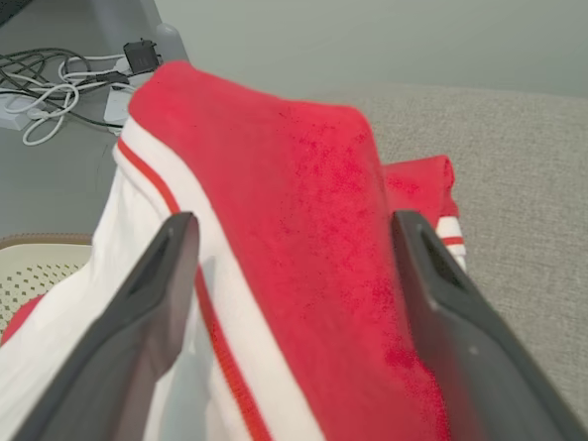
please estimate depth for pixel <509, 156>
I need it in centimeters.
27.1 centimeters
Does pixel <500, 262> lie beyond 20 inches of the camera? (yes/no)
no
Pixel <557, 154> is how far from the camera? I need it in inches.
10.5 inches
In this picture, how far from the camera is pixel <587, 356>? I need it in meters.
0.193 meters
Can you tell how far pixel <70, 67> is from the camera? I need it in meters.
1.086 meters
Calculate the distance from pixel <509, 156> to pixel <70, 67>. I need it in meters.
1.075 meters
